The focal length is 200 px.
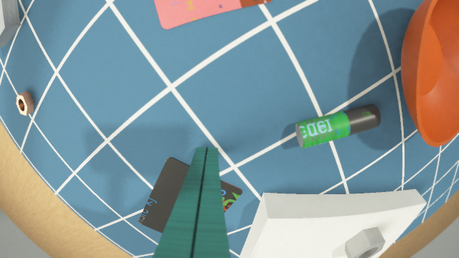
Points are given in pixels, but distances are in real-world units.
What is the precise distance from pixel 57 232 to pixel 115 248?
90.6 cm

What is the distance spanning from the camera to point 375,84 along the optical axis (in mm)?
93

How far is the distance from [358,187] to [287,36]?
4.97 inches

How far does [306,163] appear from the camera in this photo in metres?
0.117

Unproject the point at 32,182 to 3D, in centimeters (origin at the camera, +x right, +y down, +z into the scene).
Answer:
(-172.3, 47.2, 104.8)

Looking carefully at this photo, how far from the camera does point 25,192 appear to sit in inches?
44.55

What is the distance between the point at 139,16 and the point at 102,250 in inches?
86.95

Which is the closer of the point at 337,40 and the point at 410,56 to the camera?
the point at 410,56

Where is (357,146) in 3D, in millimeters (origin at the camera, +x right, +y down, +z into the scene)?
(85, 12, 112)

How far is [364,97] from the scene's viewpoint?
0.097 m

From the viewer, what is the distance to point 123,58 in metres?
0.088

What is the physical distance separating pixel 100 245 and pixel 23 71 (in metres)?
2.039

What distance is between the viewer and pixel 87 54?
3.38 inches

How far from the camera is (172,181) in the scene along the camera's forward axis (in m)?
0.123

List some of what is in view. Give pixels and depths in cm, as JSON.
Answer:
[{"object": "nut", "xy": [27, 102], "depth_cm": 9.0}, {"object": "bowl", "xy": [432, 70], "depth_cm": 8.1}, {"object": "battery", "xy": [337, 126], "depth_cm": 9.0}, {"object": "box", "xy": [326, 222], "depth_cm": 11.0}]

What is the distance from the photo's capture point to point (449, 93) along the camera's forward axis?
0.078 m
